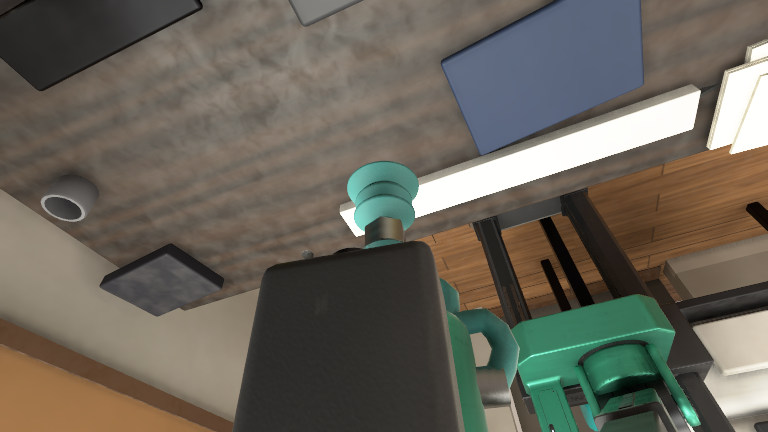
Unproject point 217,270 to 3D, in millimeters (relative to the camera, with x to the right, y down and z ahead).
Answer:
(-394, 129, 918)

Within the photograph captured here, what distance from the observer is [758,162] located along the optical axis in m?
1.786

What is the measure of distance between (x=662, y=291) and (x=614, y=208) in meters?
0.835

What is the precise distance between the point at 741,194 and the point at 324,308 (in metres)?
2.588

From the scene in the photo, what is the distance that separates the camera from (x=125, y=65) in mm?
570

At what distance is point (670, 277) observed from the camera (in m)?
2.294

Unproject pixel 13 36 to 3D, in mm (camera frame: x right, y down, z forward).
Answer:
(-499, -242, 523)

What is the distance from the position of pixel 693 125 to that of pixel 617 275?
2.197 ft

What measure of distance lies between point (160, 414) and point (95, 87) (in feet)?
2.640

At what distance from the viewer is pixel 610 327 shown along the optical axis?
2.846 ft

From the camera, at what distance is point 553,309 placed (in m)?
2.531

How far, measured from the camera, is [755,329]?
1.210 m

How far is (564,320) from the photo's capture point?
91.5 centimetres

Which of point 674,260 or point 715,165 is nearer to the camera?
point 715,165

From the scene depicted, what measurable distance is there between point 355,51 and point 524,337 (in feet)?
2.437

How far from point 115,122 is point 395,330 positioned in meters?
0.745

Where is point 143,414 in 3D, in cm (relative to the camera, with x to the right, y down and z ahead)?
(-58.0, 47.8, 93.5)

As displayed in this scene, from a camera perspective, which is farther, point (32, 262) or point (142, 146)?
point (32, 262)

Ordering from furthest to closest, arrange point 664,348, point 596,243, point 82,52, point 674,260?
point 674,260, point 596,243, point 664,348, point 82,52

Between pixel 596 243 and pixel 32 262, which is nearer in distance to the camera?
pixel 32 262

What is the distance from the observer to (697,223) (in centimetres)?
206.6

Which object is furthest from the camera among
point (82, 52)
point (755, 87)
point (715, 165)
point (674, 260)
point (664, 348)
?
point (674, 260)

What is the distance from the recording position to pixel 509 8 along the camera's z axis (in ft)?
1.795
